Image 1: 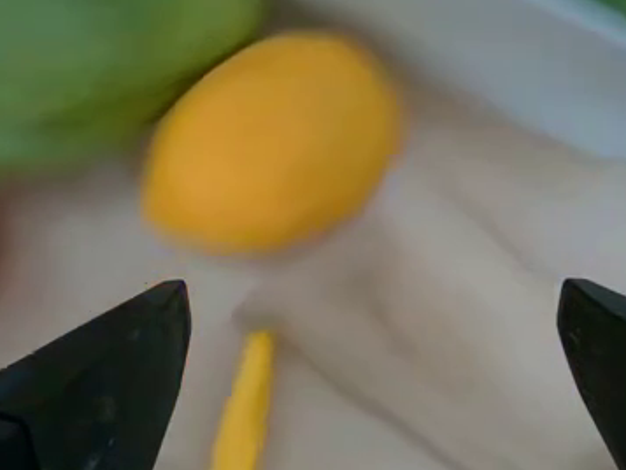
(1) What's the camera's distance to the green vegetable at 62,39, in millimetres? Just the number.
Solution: 137
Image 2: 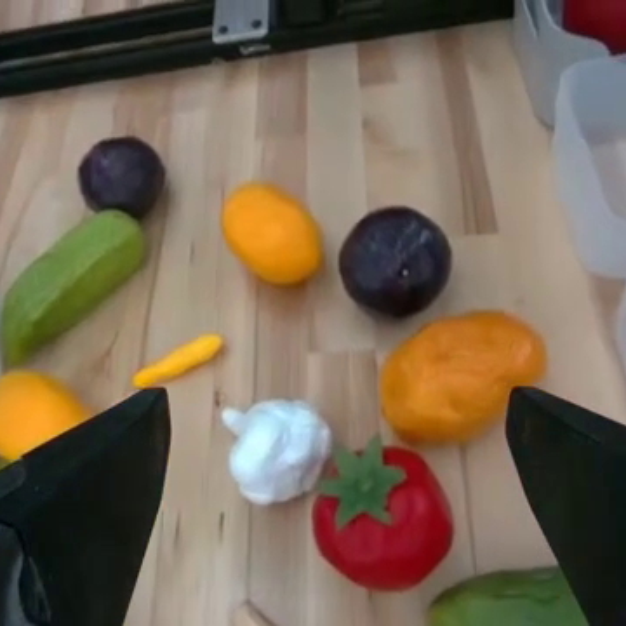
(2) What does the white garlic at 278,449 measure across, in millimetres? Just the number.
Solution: 58
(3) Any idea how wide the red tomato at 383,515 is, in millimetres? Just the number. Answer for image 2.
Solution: 63
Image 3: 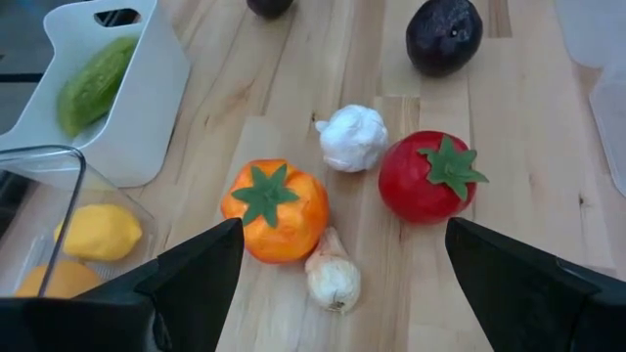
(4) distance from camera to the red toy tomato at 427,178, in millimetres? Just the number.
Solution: 200
